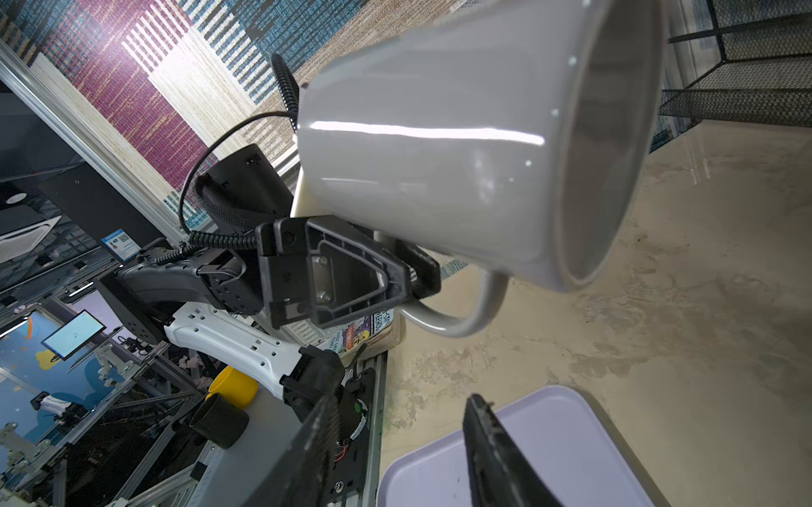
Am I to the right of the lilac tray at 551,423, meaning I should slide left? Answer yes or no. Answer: no
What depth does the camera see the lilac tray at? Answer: ~305 mm
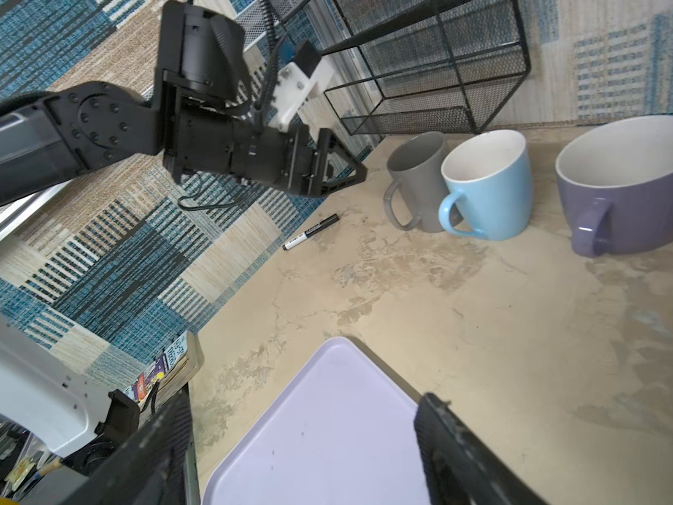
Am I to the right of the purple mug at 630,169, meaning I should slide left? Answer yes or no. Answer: no
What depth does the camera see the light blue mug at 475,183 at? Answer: ~304 mm
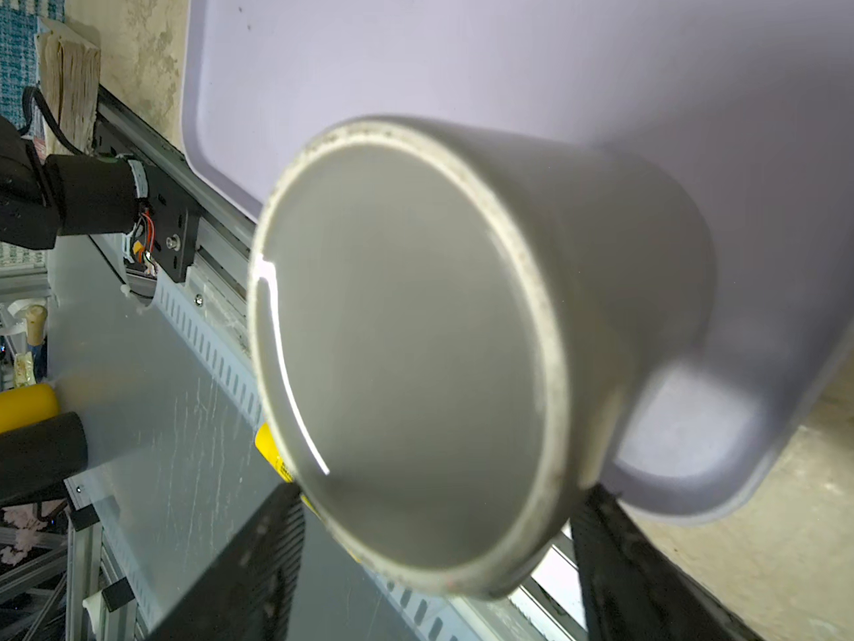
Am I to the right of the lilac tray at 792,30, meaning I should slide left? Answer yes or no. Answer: no
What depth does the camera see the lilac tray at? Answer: ~124 mm
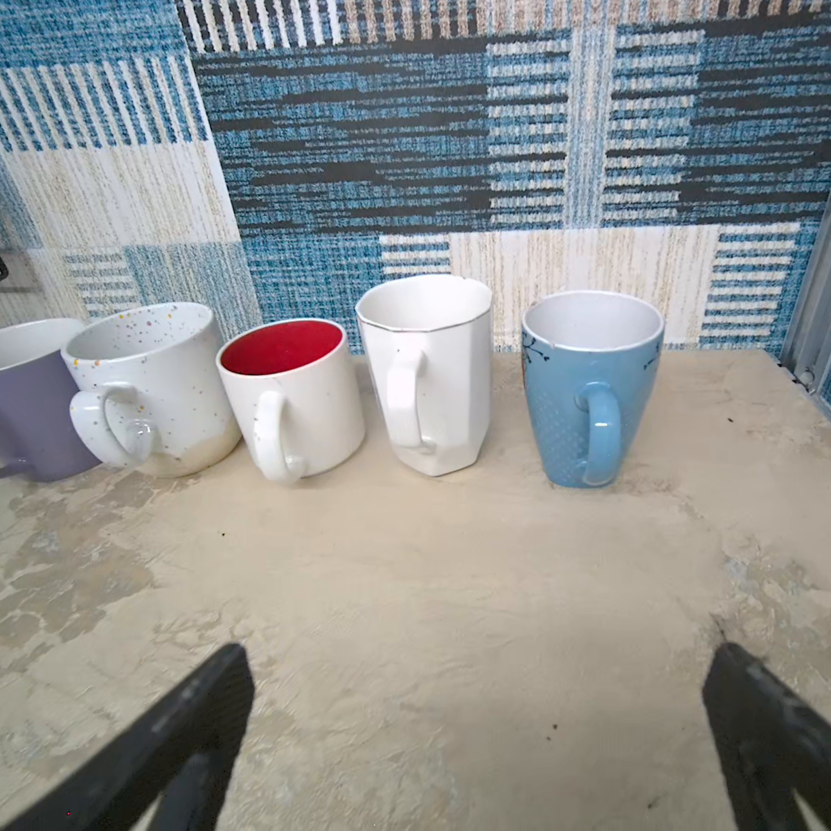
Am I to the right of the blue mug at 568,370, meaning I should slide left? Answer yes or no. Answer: no
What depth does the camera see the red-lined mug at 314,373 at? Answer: ~292 mm
